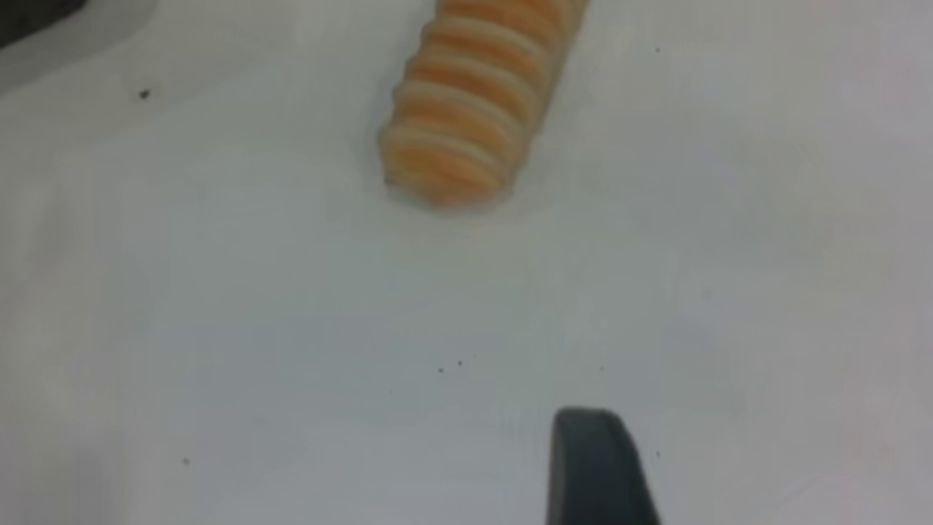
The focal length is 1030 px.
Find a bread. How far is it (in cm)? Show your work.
Pixel: (473, 96)
Opposite edges: (423, 30), (553, 87)
Apparent span = √((553 - 423)² + (87 - 30)²) = 142 px
True span ≈ 6.2 cm
Depth = focal length · true span / apparent span = 1030 · 6.2 / 142 = 45.0 cm
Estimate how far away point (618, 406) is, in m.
0.43
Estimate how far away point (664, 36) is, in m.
0.49
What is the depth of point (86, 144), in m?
0.48
